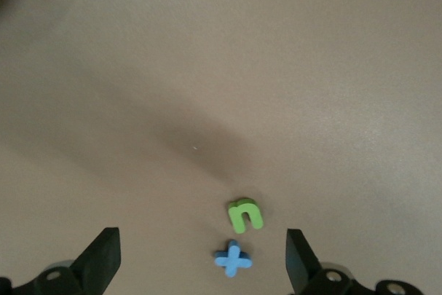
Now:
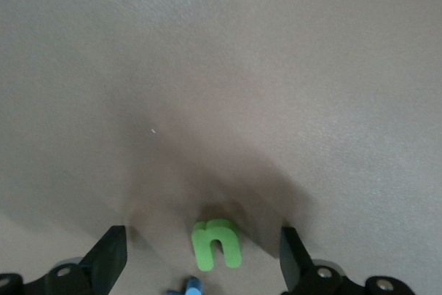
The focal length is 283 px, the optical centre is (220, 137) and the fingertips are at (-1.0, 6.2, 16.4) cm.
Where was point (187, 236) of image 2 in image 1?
[225, 211]
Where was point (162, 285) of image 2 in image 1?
[211, 247]
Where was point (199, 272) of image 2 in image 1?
[236, 235]
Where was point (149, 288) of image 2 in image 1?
[203, 250]
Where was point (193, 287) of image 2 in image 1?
[233, 245]
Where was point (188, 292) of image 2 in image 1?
[231, 249]
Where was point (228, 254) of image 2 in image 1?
[253, 220]
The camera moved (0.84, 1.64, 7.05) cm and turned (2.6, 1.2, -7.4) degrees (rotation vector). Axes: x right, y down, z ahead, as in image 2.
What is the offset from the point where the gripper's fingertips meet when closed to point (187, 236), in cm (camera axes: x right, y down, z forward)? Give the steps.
Same point in image 1: (225, 211)
Lens distortion: small
Corrected for the turn = (225, 211) rotated by (-2.6, -1.2, 7.4) degrees = (209, 225)
Disparity in x = 209 − 187 = 22 px
Pixels from centre = 209 − 220 = -11 px
Depth = (focal length × move right − pixels from centre × move ahead) ÷ disparity = (283 × 0.84 − (-11) × 7.05) ÷ 22 = (237.72 − (-77.55)) ÷ 22 = 315.27 ÷ 22 = 14.3 cm
Right of the camera = (x − centre x) × depth ÷ focal length = (187 − 220) × 14.3 ÷ 283 = -1.7 cm
Down from the camera = (y − centre y) × depth ÷ focal length = (236 − 137) × 14.3 ÷ 283 = 5.0 cm
Offset = (right, down, depth) − fingertips = (-1.7, 5.0, 14.3) − (-1.0, 6.2, 16.4) = (-0.7, -1.2, -2.1) cm
Between the fingers? maybe
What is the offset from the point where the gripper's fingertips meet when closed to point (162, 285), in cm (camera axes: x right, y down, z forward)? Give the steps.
Same point in image 1: (211, 247)
Lens distortion: small
Corrected for the turn = (211, 247) rotated by (-2.6, -1.2, 7.4) degrees = (190, 260)
Disparity in x = 190 − 162 = 28 px
Pixels from centre = 190 − 220 = -30 px
Depth = (focal length × move right − pixels from centre × move ahead) ÷ disparity = (283 × 0.84 − (-30) × 7.05) ÷ 28 = (237.72 − (-211.5)) ÷ 28 = 449.22 ÷ 28 = 16.0 cm
Right of the camera = (x − centre x) × depth ÷ focal length = (162 − 220) × 16.0 ÷ 283 = -3.3 cm
Down from the camera = (y − centre y) × depth ÷ focal length = (285 − 137) × 16.0 ÷ 283 = 8.4 cm
Offset = (right, down, depth) − fingertips = (-3.3, 8.4, 16.0) − (-1.0, 6.2, 16.4) = (-2.3, 2.2, -0.4) cm
Between the fingers? no
